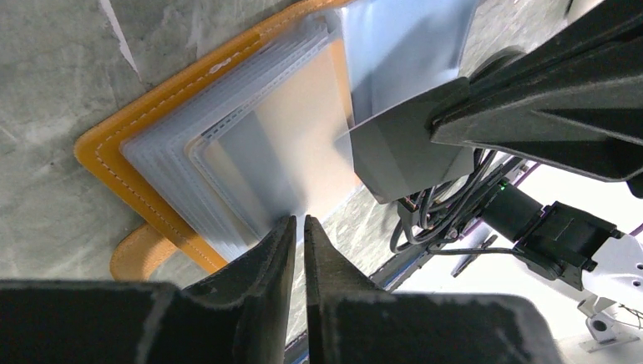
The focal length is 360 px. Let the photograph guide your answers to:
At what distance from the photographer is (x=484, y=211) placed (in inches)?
19.26

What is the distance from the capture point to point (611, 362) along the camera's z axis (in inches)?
30.36

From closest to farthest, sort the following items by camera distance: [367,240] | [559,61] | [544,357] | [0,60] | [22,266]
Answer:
1. [544,357]
2. [0,60]
3. [22,266]
4. [559,61]
5. [367,240]

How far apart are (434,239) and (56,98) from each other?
446mm

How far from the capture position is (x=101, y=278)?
122 millimetres

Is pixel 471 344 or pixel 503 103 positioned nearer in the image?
pixel 471 344

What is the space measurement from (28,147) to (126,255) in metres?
0.050

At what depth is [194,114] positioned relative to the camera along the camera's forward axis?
93 millimetres

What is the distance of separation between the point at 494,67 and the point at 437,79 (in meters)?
0.105

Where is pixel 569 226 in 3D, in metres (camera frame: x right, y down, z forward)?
(0.293, 0.053, 0.429)

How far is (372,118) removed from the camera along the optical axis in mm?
144

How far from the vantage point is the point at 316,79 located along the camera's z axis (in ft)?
0.360

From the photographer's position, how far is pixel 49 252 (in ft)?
0.334

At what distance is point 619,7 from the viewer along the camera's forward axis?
117 mm

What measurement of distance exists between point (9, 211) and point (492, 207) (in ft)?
1.636

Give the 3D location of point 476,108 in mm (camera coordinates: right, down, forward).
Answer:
(58, -28, 137)

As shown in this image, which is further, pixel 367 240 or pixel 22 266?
pixel 367 240

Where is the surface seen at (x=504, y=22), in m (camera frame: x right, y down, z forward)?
(0.109, -0.096, 0.216)

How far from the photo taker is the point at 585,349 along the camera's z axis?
82.4cm

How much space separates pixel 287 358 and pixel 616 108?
1.059 ft

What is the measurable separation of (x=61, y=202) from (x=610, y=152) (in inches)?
7.71

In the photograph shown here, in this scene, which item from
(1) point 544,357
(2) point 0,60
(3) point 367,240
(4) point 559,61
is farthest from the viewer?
(3) point 367,240

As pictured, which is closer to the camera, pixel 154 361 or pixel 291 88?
pixel 154 361
